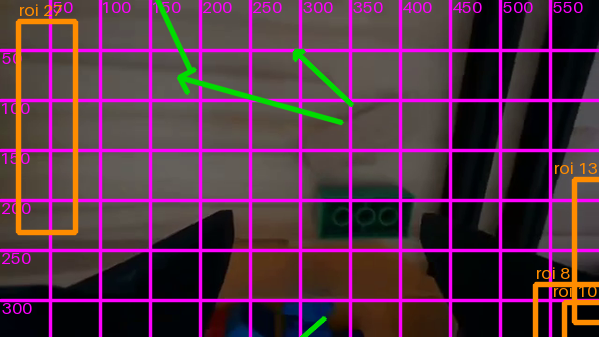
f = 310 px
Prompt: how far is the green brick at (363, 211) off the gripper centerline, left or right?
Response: Right by 1.3 in.

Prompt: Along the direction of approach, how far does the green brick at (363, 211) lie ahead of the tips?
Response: About 3.7 in.

